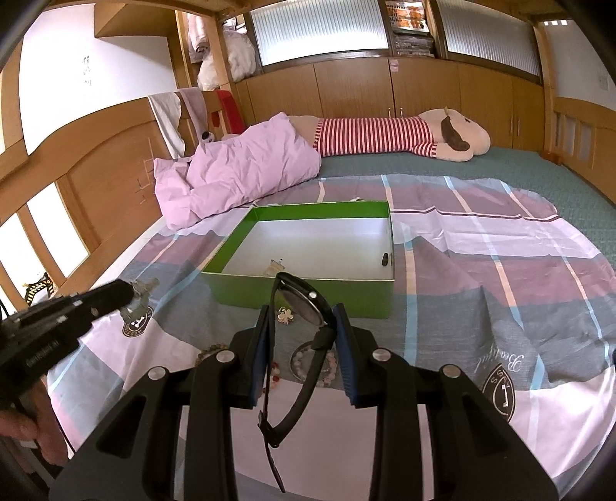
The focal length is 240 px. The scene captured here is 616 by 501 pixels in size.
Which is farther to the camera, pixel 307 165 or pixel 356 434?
pixel 307 165

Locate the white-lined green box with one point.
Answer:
(346,298)

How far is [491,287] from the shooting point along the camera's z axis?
0.928ft

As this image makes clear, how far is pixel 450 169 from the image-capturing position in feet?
2.263

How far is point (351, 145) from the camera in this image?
3.046 ft

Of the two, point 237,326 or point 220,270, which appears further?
point 220,270

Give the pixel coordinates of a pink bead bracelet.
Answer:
[329,362]

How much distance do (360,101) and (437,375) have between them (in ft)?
4.139

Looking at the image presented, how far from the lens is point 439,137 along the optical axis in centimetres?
77.8

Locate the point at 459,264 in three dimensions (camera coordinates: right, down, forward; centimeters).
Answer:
(25.9, 2.3, 33.7)

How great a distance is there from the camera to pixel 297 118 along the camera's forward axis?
980 millimetres

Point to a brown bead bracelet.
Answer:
(210, 352)

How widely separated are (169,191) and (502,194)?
0.990m

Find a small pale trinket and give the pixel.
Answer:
(275, 267)

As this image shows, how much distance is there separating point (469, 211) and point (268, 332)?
55.3 cm

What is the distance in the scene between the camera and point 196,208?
0.618m

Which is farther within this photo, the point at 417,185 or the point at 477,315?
the point at 417,185

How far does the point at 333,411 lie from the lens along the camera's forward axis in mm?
210

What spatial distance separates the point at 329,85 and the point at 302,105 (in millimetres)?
185

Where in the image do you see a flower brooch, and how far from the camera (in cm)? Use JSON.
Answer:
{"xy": [285, 314], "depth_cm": 32.3}

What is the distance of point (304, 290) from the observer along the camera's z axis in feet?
0.394

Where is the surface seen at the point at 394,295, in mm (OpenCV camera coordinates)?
(131, 65, 325)
